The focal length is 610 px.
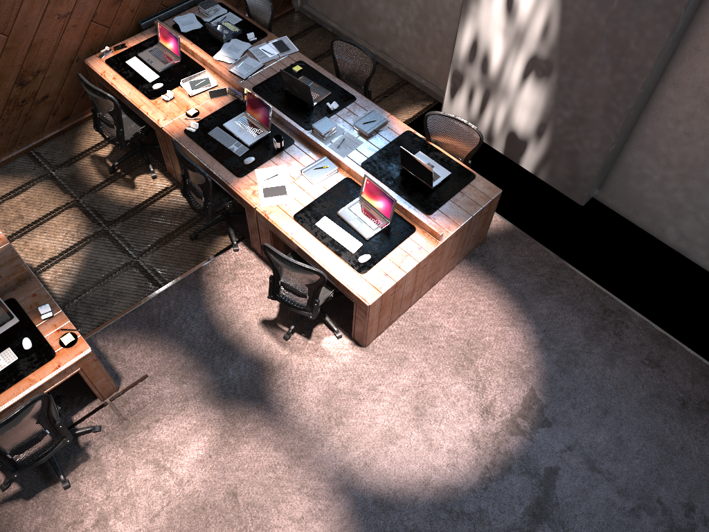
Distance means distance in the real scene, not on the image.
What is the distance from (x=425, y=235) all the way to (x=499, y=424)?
1.68 m

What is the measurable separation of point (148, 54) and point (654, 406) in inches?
233

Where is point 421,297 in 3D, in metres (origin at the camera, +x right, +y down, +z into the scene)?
(0.62, 0.29, 5.71)

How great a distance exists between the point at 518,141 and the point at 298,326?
300 cm

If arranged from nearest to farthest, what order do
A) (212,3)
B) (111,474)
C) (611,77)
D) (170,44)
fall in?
(111,474)
(611,77)
(170,44)
(212,3)

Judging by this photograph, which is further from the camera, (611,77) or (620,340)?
(620,340)

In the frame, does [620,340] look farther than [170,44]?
No

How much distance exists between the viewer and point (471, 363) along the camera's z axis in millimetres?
5347

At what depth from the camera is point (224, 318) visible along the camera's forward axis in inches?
217

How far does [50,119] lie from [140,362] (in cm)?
312

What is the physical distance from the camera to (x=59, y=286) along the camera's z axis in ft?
18.6

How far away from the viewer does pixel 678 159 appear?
18.2ft

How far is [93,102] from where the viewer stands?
5962 millimetres

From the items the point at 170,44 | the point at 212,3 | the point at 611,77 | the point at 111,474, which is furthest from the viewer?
the point at 212,3

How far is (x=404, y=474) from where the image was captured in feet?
15.7

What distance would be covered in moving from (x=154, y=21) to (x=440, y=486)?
550 cm

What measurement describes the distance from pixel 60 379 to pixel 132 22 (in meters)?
4.09

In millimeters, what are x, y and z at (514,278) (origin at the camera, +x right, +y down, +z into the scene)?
(1533, 116, 5872)

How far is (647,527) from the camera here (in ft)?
15.2

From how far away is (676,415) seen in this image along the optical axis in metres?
5.14

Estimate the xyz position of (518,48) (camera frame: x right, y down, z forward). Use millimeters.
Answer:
(1525, -2019, 5693)

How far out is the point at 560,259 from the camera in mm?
6028

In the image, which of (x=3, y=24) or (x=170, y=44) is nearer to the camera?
(x=3, y=24)
